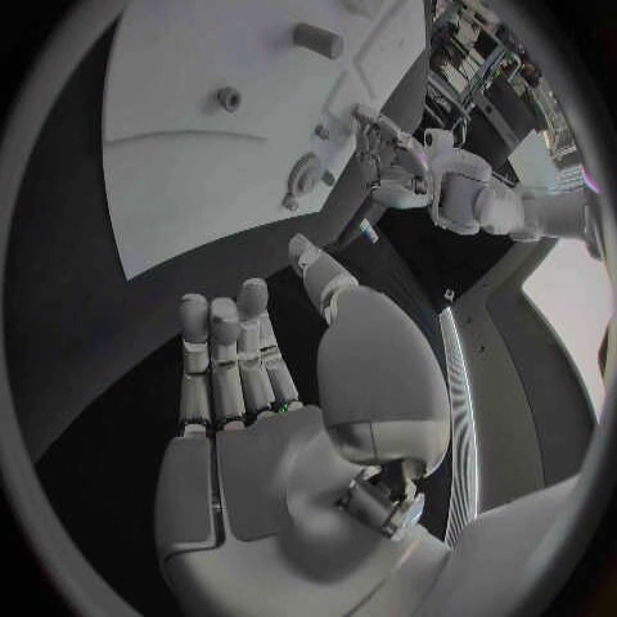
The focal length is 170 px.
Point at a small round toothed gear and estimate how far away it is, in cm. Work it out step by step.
Pixel: (307, 170)
Edges: (291, 193), (318, 158)
Apparent size = sqrt((318 - 291)^2 + (193 - 158)^2) = 44 px
Actual size: about 5.8 cm
Distance from the camera = focal length * actual size / apparent size = 170 * 5.8 / 44 = 22.4 cm
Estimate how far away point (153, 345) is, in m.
0.215
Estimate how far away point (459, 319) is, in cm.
218.3
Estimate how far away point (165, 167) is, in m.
0.089
